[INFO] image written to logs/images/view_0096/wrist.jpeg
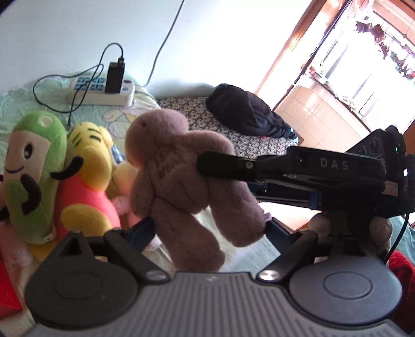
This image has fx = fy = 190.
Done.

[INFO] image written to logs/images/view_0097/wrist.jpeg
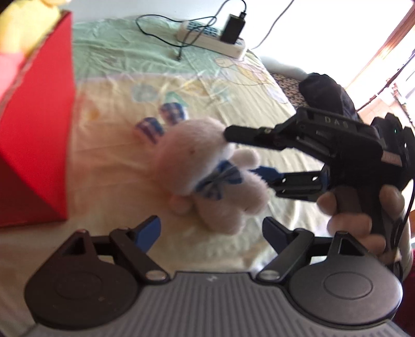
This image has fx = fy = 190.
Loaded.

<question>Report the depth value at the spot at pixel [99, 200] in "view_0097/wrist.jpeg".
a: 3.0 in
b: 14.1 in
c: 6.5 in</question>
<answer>c</answer>
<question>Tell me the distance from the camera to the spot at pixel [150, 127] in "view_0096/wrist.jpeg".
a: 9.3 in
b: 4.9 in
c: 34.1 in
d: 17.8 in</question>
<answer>b</answer>
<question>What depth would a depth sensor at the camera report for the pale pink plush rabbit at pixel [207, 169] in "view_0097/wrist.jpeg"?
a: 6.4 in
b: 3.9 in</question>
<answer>a</answer>
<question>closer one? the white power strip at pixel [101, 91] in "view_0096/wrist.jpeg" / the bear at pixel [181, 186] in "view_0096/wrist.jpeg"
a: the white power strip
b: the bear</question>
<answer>b</answer>
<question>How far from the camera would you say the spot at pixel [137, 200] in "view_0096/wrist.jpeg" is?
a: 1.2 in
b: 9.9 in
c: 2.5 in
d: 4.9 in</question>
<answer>d</answer>
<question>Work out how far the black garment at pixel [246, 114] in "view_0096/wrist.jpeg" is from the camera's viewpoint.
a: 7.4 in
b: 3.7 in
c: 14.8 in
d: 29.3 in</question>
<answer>d</answer>
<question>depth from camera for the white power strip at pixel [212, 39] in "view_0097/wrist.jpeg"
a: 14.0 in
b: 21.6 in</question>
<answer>a</answer>
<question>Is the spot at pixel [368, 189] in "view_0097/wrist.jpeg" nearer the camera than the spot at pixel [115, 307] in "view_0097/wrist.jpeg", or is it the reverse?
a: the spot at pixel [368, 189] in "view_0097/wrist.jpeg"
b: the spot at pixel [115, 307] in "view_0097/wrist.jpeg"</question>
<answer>b</answer>
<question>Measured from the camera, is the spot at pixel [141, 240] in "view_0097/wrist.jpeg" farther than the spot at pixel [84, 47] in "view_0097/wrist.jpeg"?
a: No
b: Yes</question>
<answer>a</answer>
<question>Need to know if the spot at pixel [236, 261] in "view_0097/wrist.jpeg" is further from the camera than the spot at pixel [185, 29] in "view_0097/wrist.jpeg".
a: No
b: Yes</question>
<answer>a</answer>
